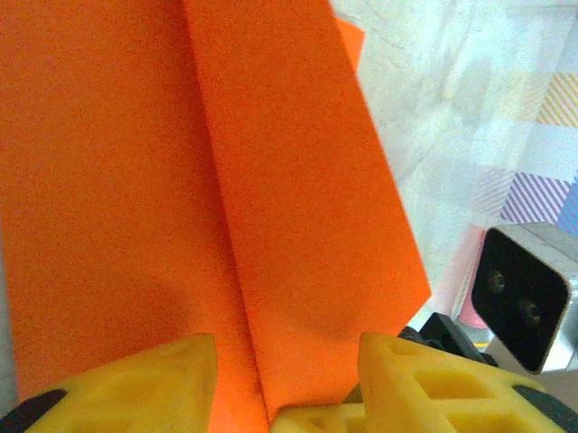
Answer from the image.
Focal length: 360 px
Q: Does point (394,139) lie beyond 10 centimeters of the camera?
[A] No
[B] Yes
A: B
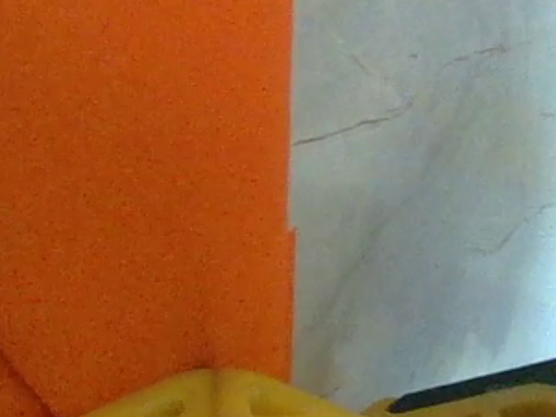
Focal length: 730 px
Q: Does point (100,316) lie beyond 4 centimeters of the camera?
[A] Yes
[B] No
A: A
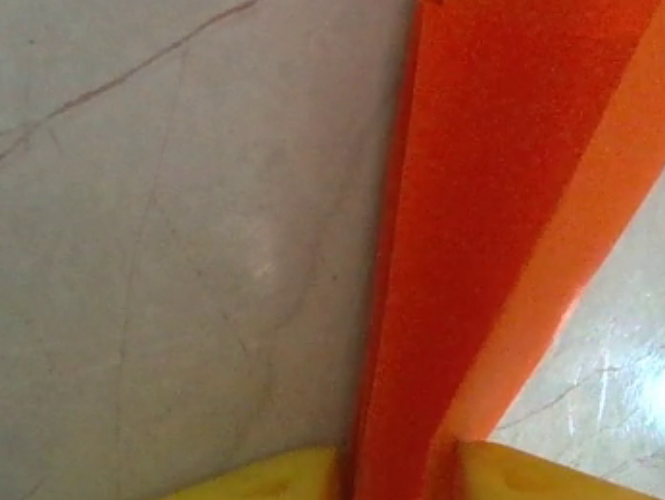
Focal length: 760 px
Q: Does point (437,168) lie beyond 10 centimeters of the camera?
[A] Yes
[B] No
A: B
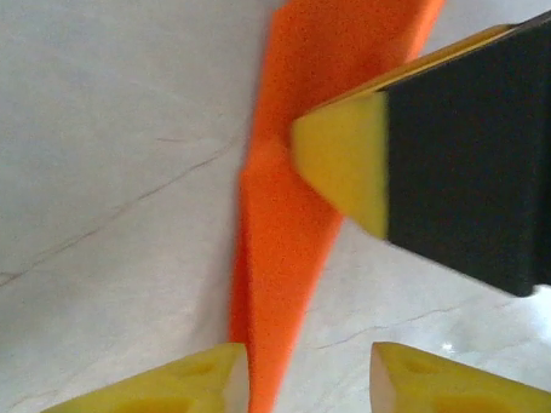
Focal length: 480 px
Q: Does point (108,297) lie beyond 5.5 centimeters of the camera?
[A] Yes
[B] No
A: A
